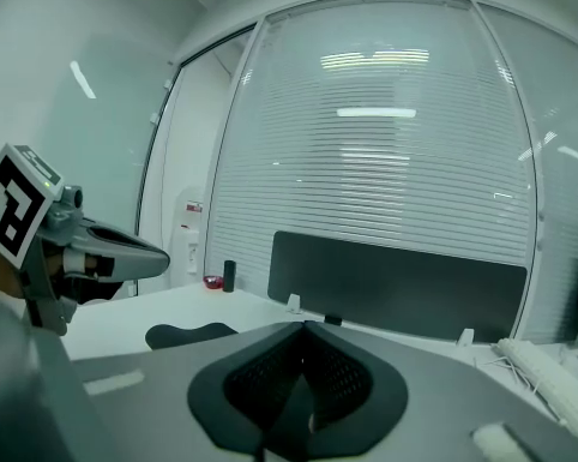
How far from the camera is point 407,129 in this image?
0.454 m

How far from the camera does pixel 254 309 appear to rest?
0.549 metres

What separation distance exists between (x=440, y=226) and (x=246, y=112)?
883 millimetres

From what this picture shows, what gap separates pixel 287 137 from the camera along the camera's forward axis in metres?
0.640

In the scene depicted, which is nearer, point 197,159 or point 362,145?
point 362,145

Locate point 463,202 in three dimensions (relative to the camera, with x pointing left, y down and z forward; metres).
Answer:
(-0.490, -0.084, 0.380)

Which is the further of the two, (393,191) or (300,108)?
(300,108)

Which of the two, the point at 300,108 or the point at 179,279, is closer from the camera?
the point at 300,108

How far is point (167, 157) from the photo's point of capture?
5.239 feet

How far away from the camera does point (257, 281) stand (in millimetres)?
673

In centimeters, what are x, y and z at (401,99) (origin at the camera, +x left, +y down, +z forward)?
(-36.3, -44.3, 45.9)

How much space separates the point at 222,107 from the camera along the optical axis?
2.032 metres

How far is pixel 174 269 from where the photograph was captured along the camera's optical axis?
1783 millimetres

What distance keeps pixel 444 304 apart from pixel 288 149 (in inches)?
27.63

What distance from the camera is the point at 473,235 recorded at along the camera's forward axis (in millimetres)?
364

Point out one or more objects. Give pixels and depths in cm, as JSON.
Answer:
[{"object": "mat", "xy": [188, 334], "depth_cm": 35.4}]

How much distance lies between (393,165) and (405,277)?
0.330m

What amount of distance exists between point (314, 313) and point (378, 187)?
43.4cm
